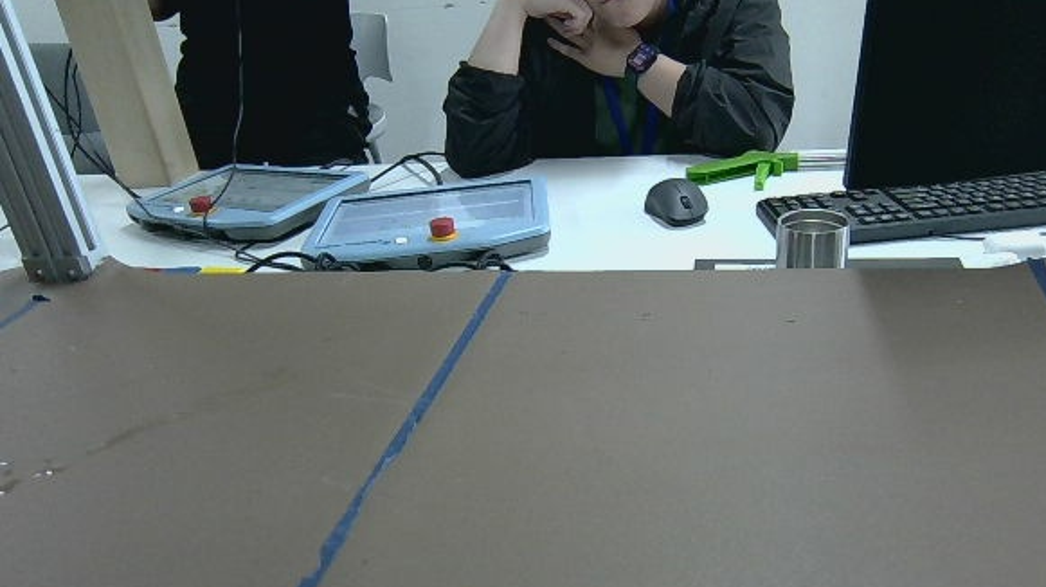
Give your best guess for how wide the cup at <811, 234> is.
5.6 cm
